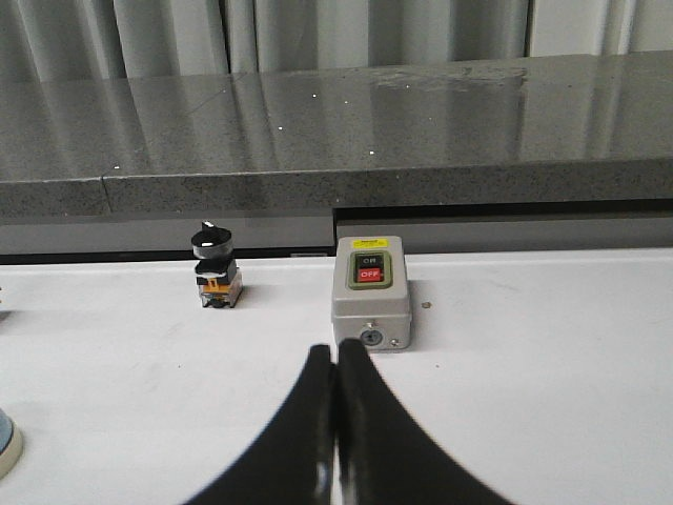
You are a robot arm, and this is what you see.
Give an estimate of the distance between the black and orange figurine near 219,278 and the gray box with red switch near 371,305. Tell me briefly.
Best guess: 15 cm.
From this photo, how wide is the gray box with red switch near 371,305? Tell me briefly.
I'd say 6 cm.
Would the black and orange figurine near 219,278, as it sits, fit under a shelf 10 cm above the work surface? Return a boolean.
true
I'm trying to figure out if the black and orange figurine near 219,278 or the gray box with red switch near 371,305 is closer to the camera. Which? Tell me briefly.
Pretty sure it's the gray box with red switch.
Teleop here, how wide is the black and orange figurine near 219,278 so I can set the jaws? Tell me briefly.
Around 3 cm, I'd say.
